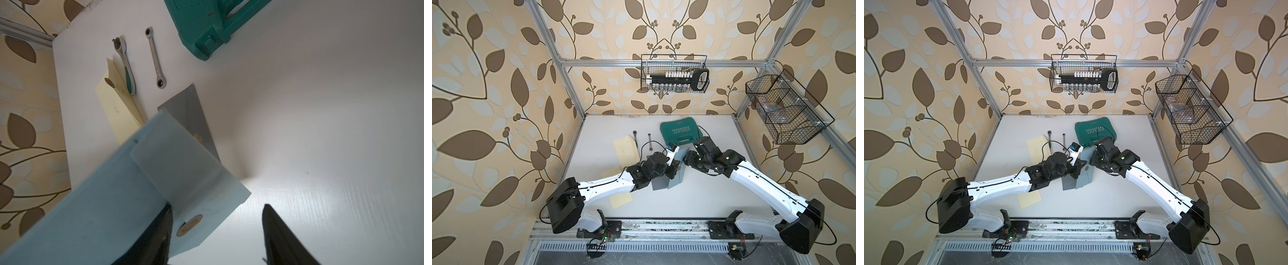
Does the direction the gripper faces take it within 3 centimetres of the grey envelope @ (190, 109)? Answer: No
